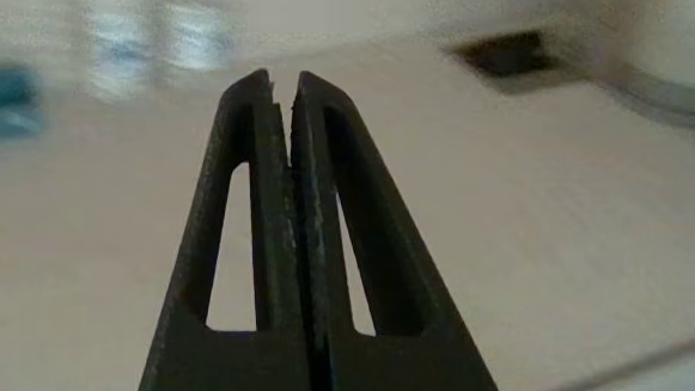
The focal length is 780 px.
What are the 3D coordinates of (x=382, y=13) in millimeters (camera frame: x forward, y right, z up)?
(985, 41, 229)

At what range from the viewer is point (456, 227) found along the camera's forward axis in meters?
0.73

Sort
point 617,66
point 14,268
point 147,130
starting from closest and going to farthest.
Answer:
point 14,268 → point 147,130 → point 617,66

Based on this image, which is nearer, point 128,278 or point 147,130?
point 128,278

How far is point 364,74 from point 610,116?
27.4 centimetres

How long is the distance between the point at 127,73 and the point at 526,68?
1.582 ft

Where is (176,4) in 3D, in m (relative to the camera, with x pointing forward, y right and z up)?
(0.781, -0.177, 0.199)

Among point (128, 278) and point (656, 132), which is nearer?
point (128, 278)

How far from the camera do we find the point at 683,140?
89.8 cm

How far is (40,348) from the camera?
0.54m

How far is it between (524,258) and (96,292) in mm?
364

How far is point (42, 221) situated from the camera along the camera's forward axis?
648mm

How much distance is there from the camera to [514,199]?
30.57 inches

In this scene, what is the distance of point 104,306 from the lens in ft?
1.92

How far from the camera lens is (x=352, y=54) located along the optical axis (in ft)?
3.17

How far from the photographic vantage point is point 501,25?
109.2 cm

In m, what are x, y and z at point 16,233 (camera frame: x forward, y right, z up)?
(0.633, -0.282, -0.034)

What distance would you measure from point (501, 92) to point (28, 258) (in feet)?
1.87

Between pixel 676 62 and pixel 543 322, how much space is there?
0.39 meters

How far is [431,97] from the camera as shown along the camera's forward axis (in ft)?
2.98

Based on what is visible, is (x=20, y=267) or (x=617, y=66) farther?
(x=617, y=66)

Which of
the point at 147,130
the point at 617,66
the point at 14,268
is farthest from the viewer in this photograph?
the point at 617,66

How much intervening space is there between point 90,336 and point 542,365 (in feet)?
1.09
